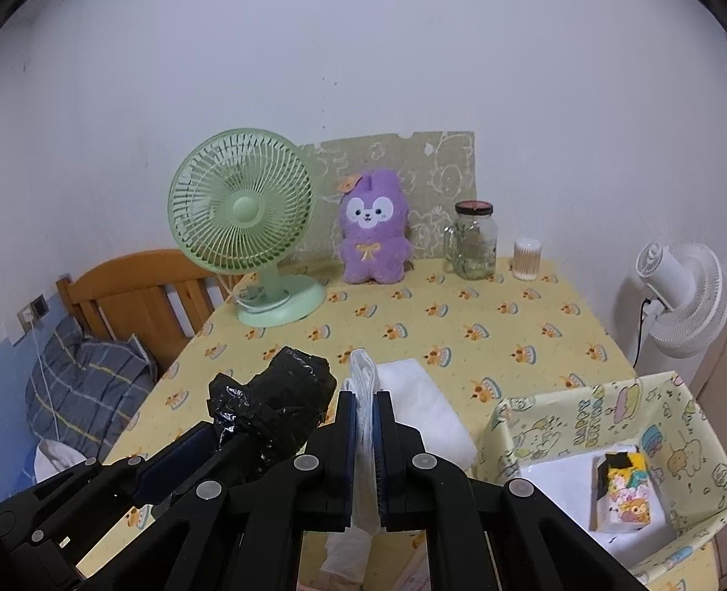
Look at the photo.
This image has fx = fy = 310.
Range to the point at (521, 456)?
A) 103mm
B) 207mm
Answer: B
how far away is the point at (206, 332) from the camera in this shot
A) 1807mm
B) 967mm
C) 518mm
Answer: C
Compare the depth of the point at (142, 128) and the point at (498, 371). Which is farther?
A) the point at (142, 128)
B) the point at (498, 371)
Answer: A
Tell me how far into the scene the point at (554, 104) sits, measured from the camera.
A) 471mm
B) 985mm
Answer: A
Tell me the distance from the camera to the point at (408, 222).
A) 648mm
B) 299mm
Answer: A
